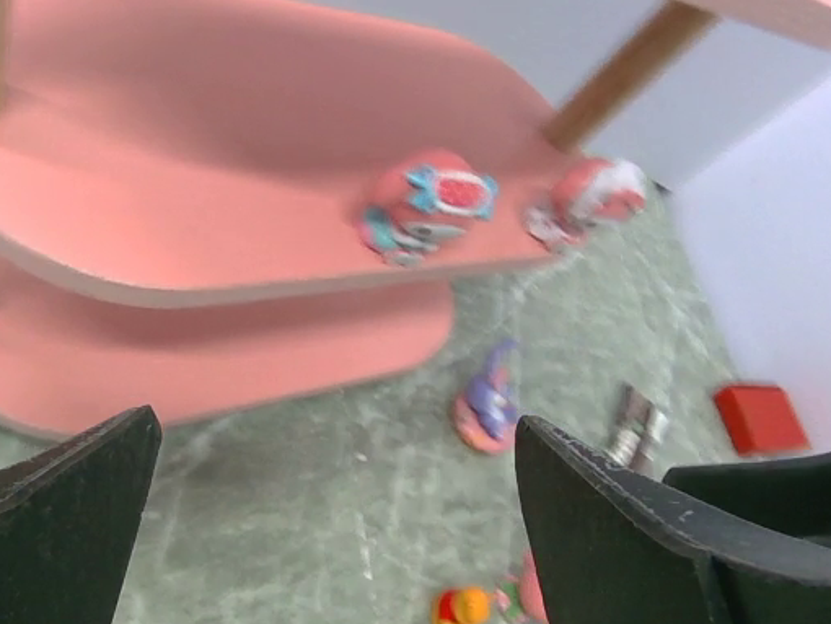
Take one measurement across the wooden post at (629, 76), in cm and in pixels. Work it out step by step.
Physical size ~ 2.6 cm
Endpoints: (611, 58), (641, 88)
Apparent size = sqrt((641 - 611)**2 + (88 - 58)**2) = 42 px
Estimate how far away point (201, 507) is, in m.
0.40
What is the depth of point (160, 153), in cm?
26.1
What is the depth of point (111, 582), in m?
0.12
